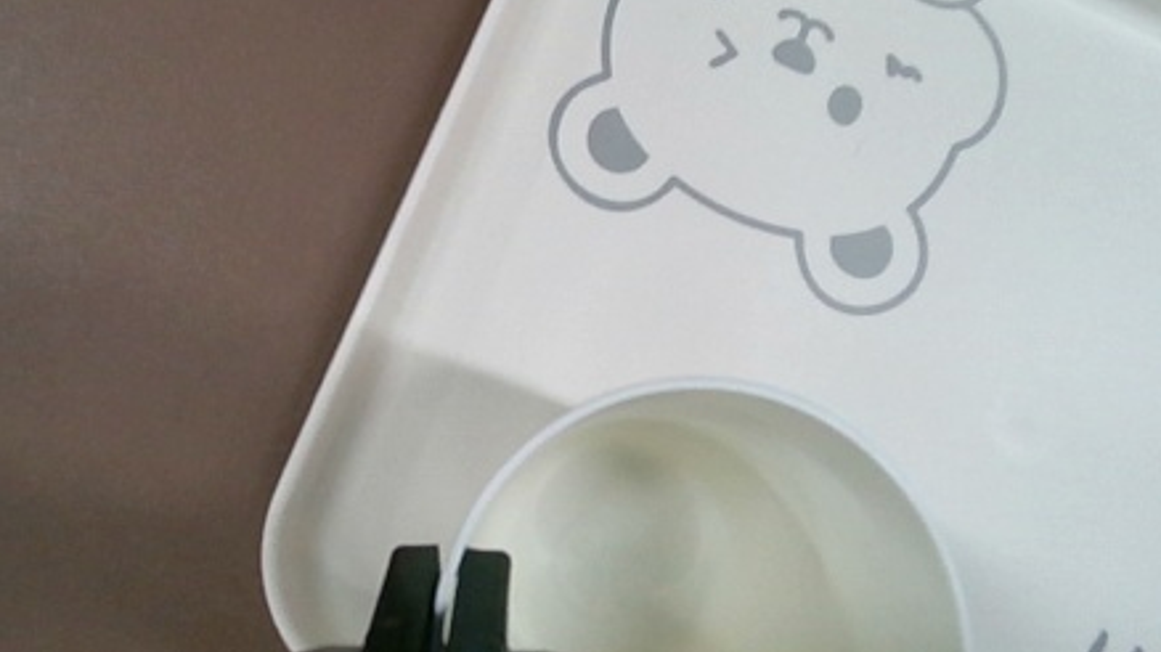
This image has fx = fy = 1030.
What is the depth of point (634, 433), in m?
0.212
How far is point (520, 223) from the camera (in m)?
0.230
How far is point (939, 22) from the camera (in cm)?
24.7
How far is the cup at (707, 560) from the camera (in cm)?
18.9
